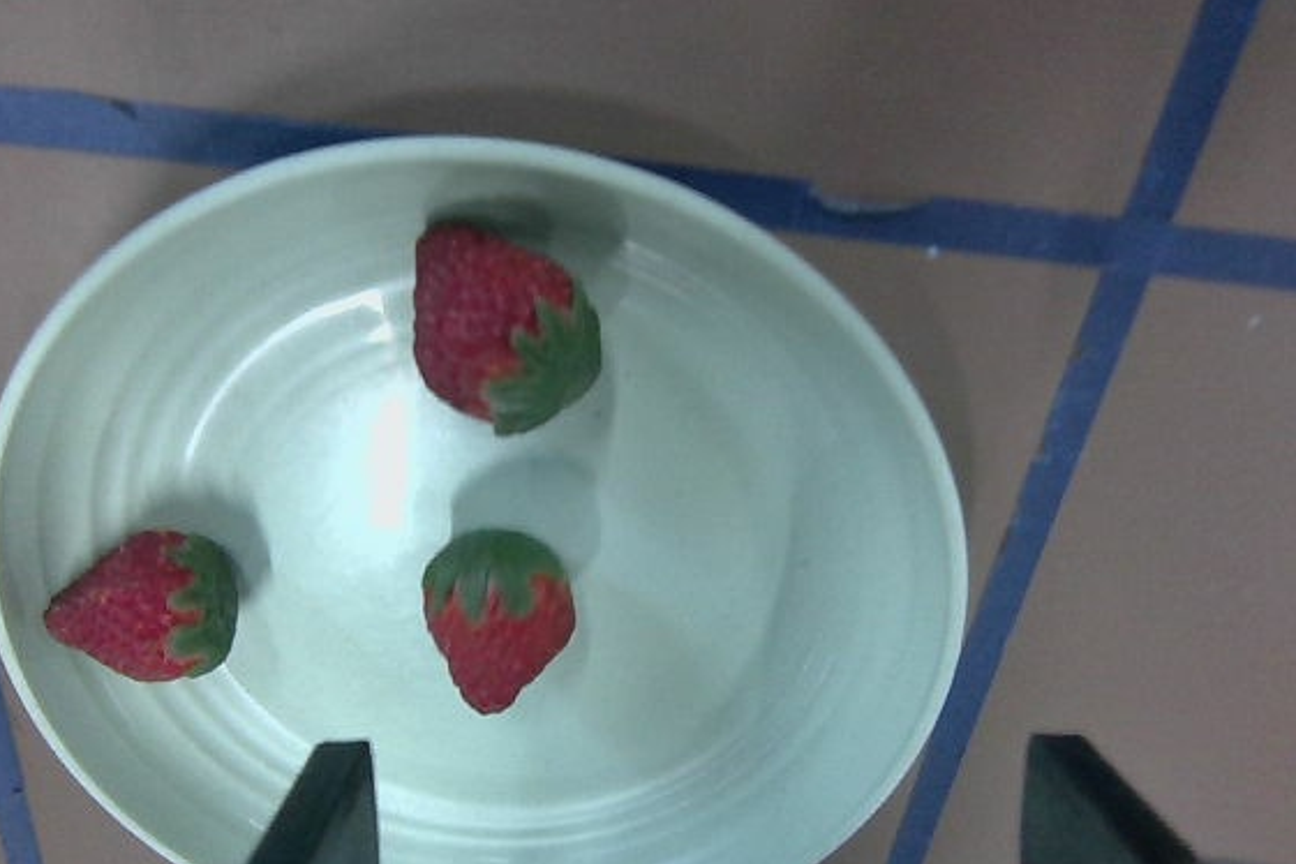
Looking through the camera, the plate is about 224 millimeters away.
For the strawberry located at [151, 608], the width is 31 millimeters.
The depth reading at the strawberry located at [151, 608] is 212 millimeters.
